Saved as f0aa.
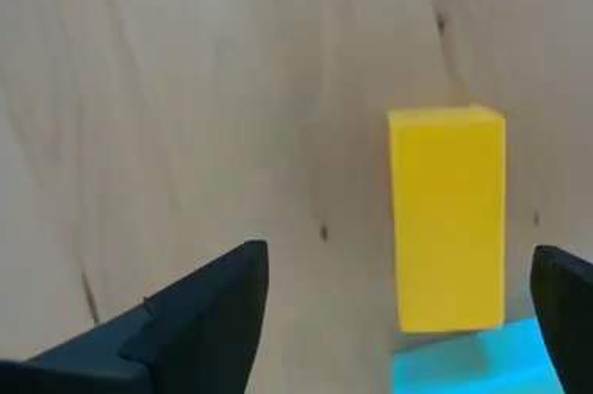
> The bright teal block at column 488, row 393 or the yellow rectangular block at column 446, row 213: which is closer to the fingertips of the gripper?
the yellow rectangular block
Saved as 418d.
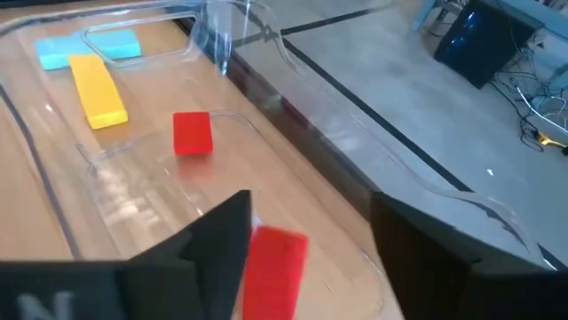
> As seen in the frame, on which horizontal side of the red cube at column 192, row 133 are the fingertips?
right
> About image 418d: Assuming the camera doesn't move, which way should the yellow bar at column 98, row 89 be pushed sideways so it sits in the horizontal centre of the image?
right
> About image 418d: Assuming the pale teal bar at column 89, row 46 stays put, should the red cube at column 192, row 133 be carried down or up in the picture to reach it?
up
